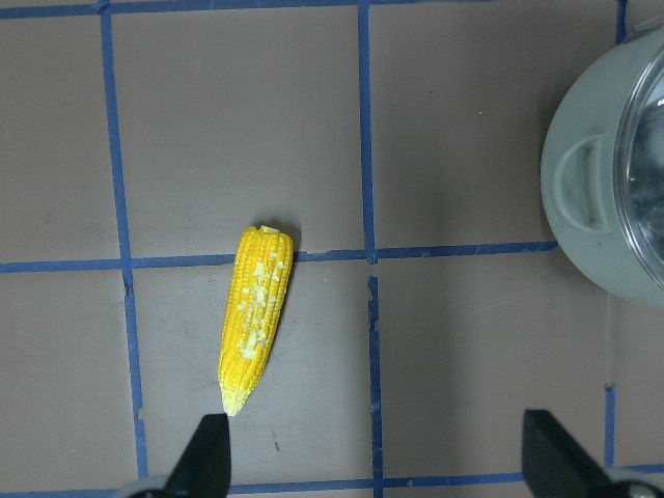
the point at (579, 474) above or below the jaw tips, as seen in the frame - below
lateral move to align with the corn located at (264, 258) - left: 3 inches
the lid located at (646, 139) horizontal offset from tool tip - right: 10 inches
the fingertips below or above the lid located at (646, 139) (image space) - below
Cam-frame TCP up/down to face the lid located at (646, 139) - up
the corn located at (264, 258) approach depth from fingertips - 10 inches
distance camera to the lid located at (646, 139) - 17 inches
